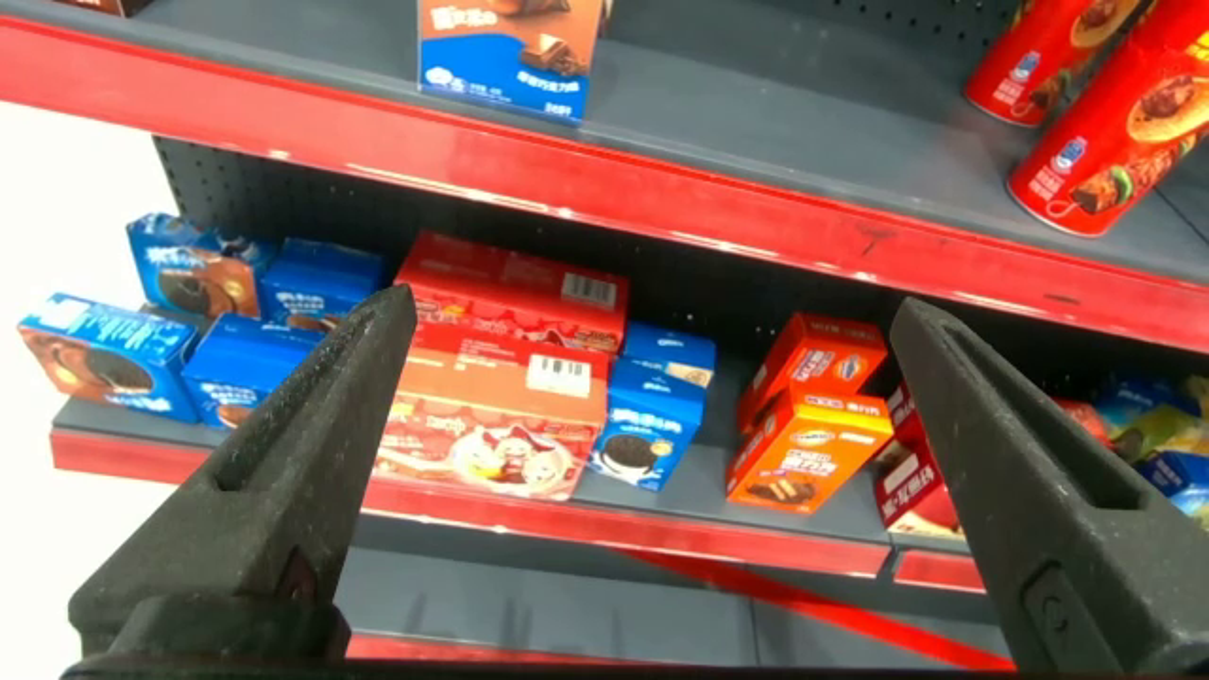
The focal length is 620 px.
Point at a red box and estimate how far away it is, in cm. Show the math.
Position in the image: (488, 289)
Endpoints: (399, 270), (624, 322)
Size in the image = sqrt((624 - 399)**2 + (322 - 270)**2) = 231 px
Actual size ~ 23.4 cm
Distance from the camera = focal length * actual size / size in the image = 620 * 23.4 / 231 = 62.8 cm
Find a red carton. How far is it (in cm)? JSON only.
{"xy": [824, 357], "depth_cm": 66.5}
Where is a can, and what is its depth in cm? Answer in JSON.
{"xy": [1039, 57], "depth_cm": 44.7}
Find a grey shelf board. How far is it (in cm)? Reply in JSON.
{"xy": [766, 93], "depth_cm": 42.2}
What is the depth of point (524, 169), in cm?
34.9
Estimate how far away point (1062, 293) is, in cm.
38.2
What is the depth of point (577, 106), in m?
0.34
